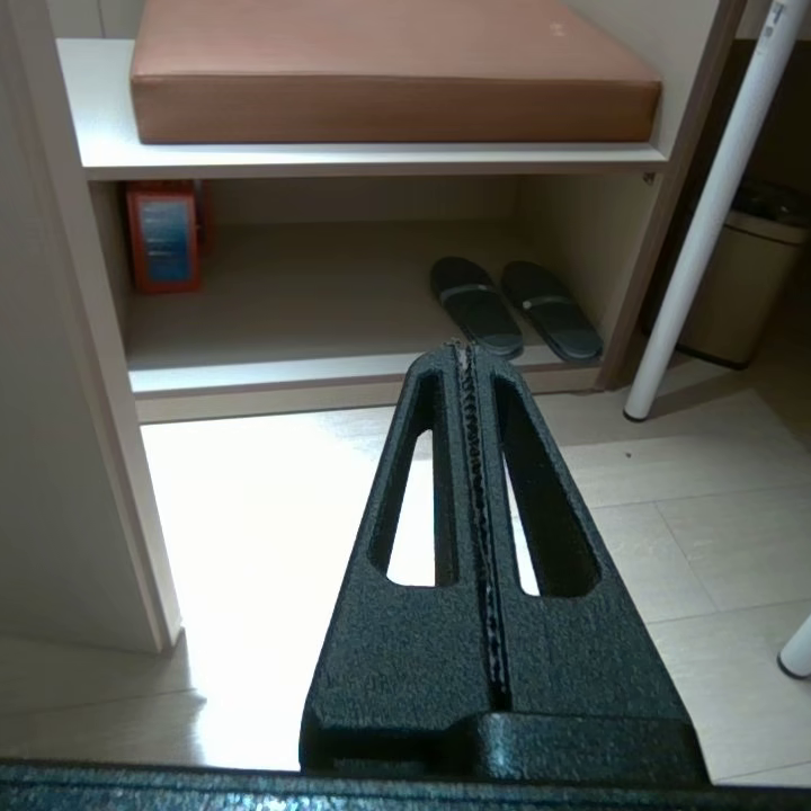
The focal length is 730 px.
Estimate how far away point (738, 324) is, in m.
1.298
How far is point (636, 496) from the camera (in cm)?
108.6
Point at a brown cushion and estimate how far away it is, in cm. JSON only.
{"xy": [259, 71], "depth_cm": 86.6}
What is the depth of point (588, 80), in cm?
94.9
